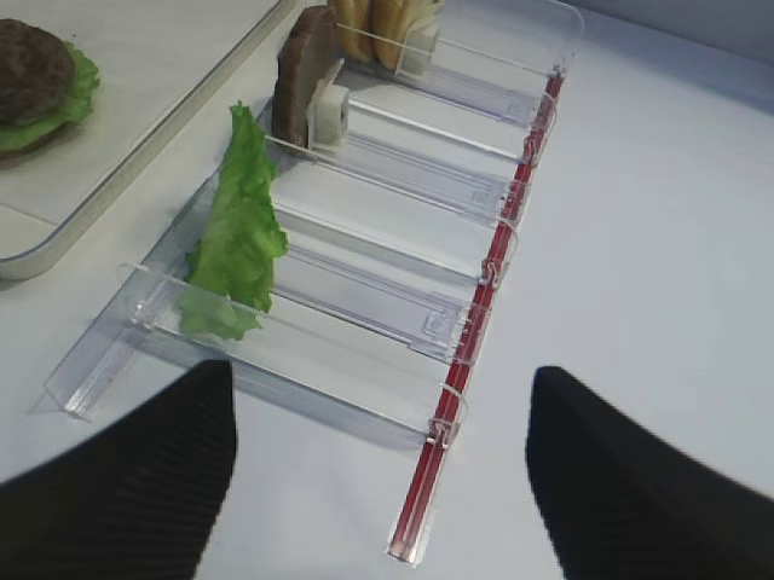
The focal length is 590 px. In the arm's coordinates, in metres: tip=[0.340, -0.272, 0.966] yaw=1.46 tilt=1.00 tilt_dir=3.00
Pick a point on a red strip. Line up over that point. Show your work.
Red strip: pixel (404, 544)
Going straight down, the gripper lands at: (366, 553)
Error right in the picture ≈ 0.017 m
Error up in the picture ≈ 0.004 m
Picture right, in the arm's axes = (cos(yaw), sin(yaw)) = (cos(1.46), sin(1.46)) = (0.111, 0.994)
Picture up, in the arm's axes = (-sin(yaw), cos(yaw)) = (-0.994, 0.111)
Move = error right × picture right + error up × picture up = 0.017 × (0.111, 0.994) + 0.004 × (-0.994, 0.111) = (-0.002, 0.017) m
Target = tip + move = (0.340, -0.272) + (-0.002, 0.017) = (0.338, -0.255) m
Distance to move = √((-0.002)² + 0.017²) = 0.017 m
Already lined up (within 0.02 m)? 0.017 < 0.02, so yes
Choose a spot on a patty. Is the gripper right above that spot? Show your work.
Patty: pixel (36, 61)
Going straight down, the gripper lands at: (366, 553)
Error right in the picture ≈ -0.209 m
Error up in the picture ≈ 0.262 m
Picture right, in the arm's axes = (cos(yaw), sin(yaw)) = (cos(1.46), sin(1.46)) = (0.111, 0.994)
Picture up, in the arm's axes = (-sin(yaw), cos(yaw)) = (-0.994, 0.111)
Move = error right × picture right + error up × picture up = -0.209 × (0.111, 0.994) + 0.262 × (-0.994, 0.111) = (-0.284, -0.179) m
Target = tip + move = (0.340, -0.272) + (-0.284, -0.179) = (0.056, -0.451) m
Distance to move = √((-0.284)² + (-0.179)²) = 0.336 m
Lined up (within 0.02 m)? 0.336 ≥ 0.02, so no
